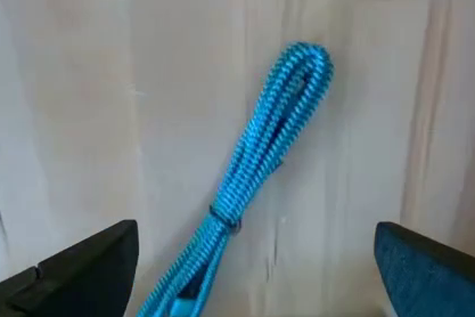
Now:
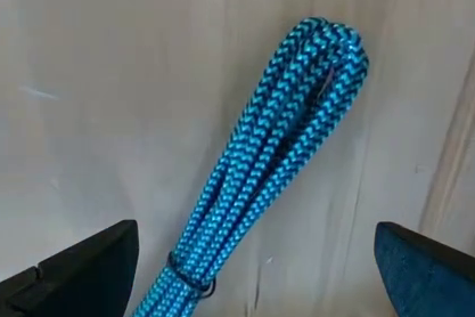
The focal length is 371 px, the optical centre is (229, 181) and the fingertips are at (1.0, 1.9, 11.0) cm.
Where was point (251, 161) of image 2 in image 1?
[259, 137]
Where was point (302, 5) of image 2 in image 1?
[292, 31]
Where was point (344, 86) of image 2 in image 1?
[316, 82]
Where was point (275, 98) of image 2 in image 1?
[271, 97]
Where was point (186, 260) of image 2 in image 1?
[220, 203]
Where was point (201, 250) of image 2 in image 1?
[230, 195]
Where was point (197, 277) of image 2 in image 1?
[228, 217]
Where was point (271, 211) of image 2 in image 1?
[280, 180]
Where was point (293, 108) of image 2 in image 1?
[284, 103]
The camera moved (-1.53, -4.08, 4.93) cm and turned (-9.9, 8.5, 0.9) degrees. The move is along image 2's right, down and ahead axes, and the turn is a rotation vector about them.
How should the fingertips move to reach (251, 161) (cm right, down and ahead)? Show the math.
Same point in image 1: (259, 137)
Lens distortion: small
Corrected for the turn = (259, 137) rotated by (9.9, -8.5, -0.9) degrees = (203, 70)
Shift in y = 70 - 161 = -91 px
Pixels from centre = 70 - 181 = -111 px
Depth = (focal length * move down - pixels from centre * move ahead) / shift = (371 * (-4.08) - (-111) * 4.93) / (-91) = (-1513.68 - (-547.23)) / (-91) = -966.45 / (-91) = 10.6 cm
Right of the camera = (x - centre x) * depth / focal length = (251 - 229) * 10.6 / 371 = 0.6 cm
Down from the camera = (y - centre y) * depth / focal length = (161 - 181) * 10.6 / 371 = -0.6 cm
Offset = (right, down, depth) - fingertips = (0.6, -0.6, 10.6) - (1.0, 1.9, 11.0) = (-0.4, -2.5, -0.4) cm
Between the fingers? no
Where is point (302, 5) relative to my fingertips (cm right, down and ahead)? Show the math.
Same point in image 1: (292, 31)
Lens distortion: small
Corrected for the turn = (292, 31) rotated by (9.9, -8.5, -0.9) degrees = (236, -48)
Shift in x = 236 - 302 = -66 px
Pixels from centre = 236 - 229 = 7 px
Depth = (focal length * move right - pixels from centre * move ahead) / shift = (371 * (-1.53) - 7 * 4.93) / (-66) = (-567.63 - 34.51) / (-66) = -602.14 / (-66) = 9.1 cm
Right of the camera = (x - centre x) * depth / focal length = (302 - 229) * 9.1 / 371 = 1.8 cm
Down from the camera = (y - centre y) * depth / focal length = (5 - 181) * 9.1 / 371 = -4.3 cm
Offset = (right, down, depth) - fingertips = (1.8, -4.3, 9.1) - (1.0, 1.9, 11.0) = (0.8, -6.2, -1.9) cm
Between the fingers? no
